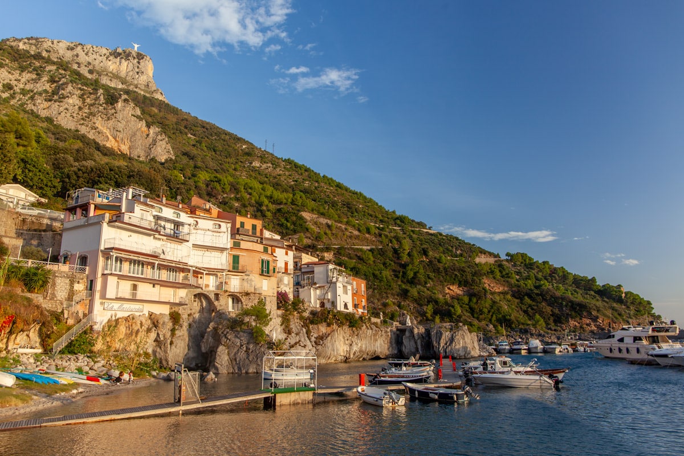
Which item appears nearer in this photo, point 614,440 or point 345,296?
point 614,440

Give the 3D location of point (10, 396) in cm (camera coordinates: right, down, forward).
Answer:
(-1660, 844, 2158)

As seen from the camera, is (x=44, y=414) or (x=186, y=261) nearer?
(x=44, y=414)

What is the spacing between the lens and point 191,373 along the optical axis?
976 inches

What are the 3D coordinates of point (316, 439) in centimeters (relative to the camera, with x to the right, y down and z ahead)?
(-112, 939, 1909)

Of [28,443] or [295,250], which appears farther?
[295,250]

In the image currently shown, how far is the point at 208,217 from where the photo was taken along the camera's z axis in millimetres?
46625

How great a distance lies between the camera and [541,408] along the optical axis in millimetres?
27281

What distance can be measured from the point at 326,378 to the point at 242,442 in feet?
67.7

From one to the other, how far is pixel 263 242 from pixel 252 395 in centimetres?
2926

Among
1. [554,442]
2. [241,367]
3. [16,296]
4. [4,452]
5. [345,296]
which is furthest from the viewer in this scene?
[345,296]

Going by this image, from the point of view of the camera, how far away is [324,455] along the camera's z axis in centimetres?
1695

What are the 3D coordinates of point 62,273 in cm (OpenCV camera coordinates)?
(-2251, 366, 3475)

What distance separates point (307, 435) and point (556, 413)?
15.8 metres

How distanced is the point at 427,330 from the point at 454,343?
4971 millimetres

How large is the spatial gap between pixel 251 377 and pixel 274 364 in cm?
1206

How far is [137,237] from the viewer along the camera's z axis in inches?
1558

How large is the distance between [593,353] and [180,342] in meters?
67.4

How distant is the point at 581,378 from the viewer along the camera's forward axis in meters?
42.3

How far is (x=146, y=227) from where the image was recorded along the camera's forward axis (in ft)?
131

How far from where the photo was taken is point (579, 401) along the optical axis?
2989cm

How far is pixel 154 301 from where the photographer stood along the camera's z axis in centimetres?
3903

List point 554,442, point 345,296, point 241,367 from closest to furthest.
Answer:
1. point 554,442
2. point 241,367
3. point 345,296
